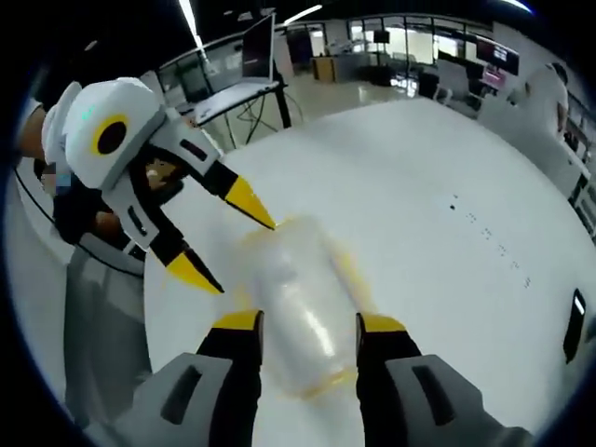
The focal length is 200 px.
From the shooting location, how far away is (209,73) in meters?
3.437

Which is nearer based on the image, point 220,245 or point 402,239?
point 402,239

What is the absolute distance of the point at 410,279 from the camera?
0.737 feet

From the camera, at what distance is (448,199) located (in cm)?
29.1

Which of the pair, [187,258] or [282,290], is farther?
[282,290]

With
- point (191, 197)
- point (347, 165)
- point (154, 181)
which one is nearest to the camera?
point (347, 165)

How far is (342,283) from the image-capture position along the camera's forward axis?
9.51 inches

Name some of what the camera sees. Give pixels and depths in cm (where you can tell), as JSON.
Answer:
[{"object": "container", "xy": [298, 298], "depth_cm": 23.9}, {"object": "monitor", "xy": [250, 56]}]

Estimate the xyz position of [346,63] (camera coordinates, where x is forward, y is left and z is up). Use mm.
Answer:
(3375, -956, 3797)

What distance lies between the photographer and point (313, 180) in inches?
14.90

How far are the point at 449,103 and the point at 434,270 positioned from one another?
7.035 feet

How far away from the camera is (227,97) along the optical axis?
52.9 cm

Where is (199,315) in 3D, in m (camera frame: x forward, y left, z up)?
(0.239, 0.156, -0.131)

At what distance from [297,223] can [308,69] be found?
18.170ft

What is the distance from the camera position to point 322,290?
241 mm

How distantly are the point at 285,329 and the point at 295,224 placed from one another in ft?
0.528

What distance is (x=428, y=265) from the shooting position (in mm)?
229

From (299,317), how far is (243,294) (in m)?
0.086
